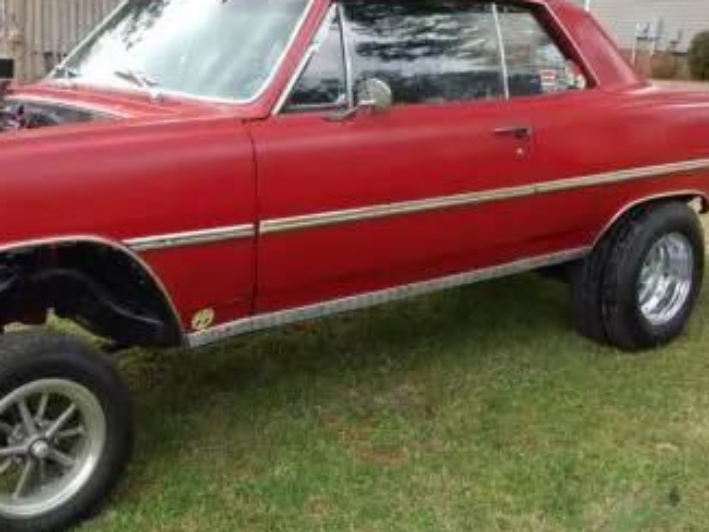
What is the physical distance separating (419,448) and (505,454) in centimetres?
34

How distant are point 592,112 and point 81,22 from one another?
1079 centimetres

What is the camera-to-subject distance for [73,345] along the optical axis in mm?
2903

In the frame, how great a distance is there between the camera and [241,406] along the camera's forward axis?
4050 mm

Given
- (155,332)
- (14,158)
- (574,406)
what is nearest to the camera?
(14,158)

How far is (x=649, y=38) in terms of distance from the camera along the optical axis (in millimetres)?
24154

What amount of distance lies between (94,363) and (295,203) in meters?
0.95

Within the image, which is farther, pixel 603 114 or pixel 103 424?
pixel 603 114

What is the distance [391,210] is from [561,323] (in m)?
2.09

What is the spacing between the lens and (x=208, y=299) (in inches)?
129

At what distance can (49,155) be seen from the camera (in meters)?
2.79

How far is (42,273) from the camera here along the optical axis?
9.72 feet

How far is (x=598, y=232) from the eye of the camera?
481 centimetres

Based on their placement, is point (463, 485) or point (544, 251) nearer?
point (463, 485)

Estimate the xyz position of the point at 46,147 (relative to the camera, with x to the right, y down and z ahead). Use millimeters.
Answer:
(-976, -379, 2807)

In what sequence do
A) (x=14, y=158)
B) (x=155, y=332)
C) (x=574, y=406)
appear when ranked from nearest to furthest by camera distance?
(x=14, y=158)
(x=155, y=332)
(x=574, y=406)

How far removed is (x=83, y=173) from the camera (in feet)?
9.31

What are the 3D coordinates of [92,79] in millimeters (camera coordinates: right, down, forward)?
(-1168, -835, 3970)

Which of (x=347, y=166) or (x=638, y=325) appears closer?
(x=347, y=166)

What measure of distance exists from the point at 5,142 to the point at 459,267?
2179 mm

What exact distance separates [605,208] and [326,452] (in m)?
1.98

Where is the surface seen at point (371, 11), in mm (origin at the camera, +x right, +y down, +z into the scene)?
(65, -1057, 3846)

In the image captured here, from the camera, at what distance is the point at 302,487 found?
11.2 ft
